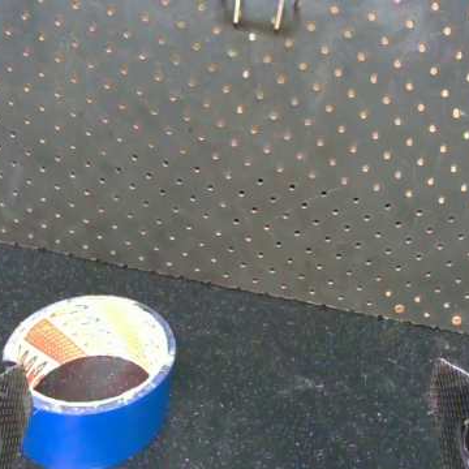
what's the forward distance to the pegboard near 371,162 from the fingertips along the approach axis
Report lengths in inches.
9.5 in.

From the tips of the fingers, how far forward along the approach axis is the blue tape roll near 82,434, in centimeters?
6.6 cm.

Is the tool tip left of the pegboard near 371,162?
Yes.

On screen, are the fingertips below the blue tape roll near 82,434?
No.

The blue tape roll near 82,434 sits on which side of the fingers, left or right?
Left.

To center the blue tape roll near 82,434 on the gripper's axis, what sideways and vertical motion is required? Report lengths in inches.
2.9 in left; 4.4 in down.

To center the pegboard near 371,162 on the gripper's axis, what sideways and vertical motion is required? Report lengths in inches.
4.1 in right; 1.1 in down.

